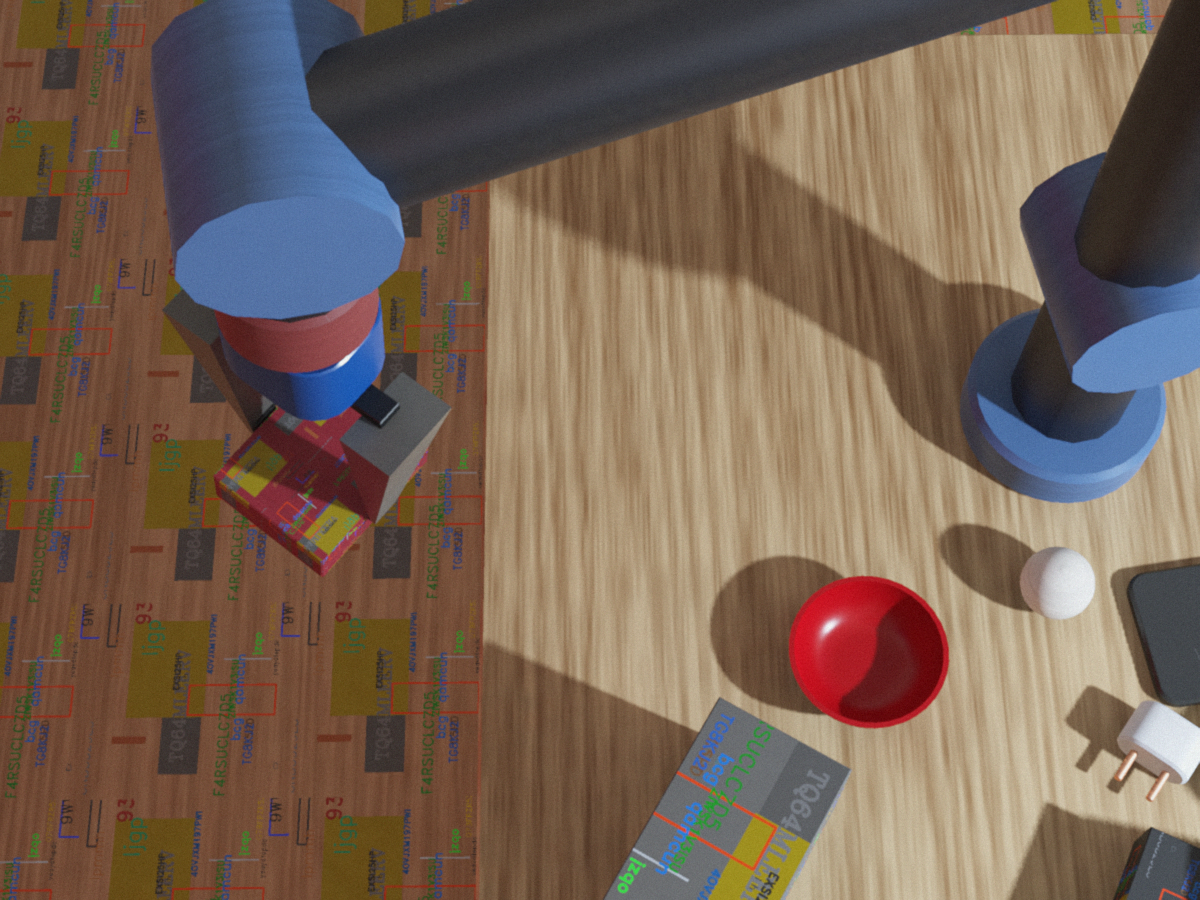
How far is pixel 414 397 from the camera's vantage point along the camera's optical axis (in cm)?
87.2

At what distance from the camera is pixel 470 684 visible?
1.70 metres

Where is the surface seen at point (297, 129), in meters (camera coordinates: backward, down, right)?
(-0.688, -0.115, -0.108)

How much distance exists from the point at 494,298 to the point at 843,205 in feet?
0.73

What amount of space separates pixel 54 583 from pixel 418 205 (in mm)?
509

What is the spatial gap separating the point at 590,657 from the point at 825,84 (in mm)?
407

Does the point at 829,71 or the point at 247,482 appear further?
the point at 247,482

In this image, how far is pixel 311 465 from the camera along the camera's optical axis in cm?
97.0

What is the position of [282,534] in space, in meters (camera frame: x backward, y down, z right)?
(-0.960, 0.042, -0.158)

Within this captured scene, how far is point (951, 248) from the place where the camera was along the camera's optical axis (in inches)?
45.80

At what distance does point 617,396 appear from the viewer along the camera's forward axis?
1.12 m

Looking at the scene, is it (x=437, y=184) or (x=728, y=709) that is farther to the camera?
(x=728, y=709)

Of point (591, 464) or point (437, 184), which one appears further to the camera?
point (591, 464)

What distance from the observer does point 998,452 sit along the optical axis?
107.2cm

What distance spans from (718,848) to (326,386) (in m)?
0.30

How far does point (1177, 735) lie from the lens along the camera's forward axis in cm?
101.0

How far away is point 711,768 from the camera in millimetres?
953
